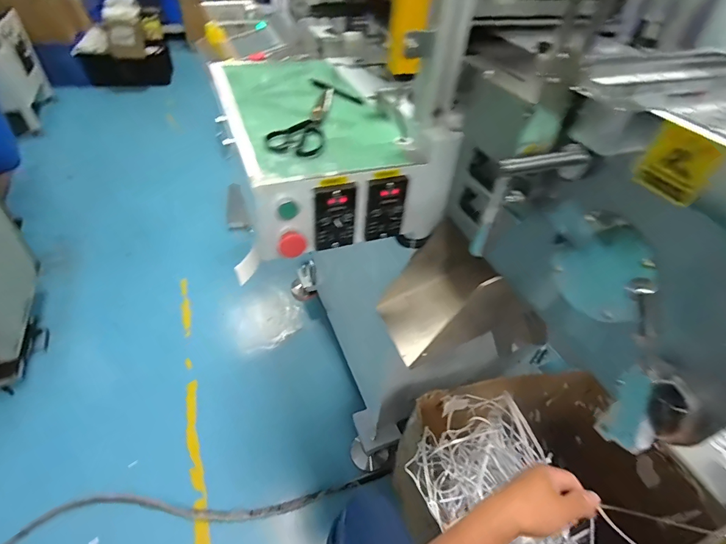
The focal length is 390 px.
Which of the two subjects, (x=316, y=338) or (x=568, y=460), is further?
(x=316, y=338)

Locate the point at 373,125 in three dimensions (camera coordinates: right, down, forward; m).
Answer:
(0.019, -0.257, 0.683)

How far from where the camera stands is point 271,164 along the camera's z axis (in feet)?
1.799

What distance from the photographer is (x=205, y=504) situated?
110.4 centimetres

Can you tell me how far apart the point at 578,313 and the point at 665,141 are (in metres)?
0.193

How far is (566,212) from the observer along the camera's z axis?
0.415m

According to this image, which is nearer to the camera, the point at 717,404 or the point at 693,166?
the point at 693,166

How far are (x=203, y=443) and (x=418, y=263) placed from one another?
0.997 meters

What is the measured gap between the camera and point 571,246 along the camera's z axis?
16.46 inches

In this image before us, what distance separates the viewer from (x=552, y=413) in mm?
994

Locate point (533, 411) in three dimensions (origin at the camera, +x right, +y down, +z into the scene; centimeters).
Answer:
(44.7, 36.7, 102.3)

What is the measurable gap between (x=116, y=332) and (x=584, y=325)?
176.1 cm

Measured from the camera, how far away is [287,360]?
61.07 inches

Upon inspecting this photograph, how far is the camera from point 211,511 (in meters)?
1.089

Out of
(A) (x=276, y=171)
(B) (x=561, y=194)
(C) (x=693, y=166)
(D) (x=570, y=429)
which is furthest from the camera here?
(D) (x=570, y=429)

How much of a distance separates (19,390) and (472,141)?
64.52 inches

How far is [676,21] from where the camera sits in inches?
27.68

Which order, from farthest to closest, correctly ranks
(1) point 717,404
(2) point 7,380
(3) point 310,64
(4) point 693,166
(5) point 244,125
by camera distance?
(2) point 7,380, (3) point 310,64, (5) point 244,125, (1) point 717,404, (4) point 693,166

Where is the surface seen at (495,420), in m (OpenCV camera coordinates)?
(0.239, 0.269, 0.706)

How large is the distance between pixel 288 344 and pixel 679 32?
145.1 cm

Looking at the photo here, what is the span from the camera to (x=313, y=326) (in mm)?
1612

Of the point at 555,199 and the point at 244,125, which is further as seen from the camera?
the point at 244,125

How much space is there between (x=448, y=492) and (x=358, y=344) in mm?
734
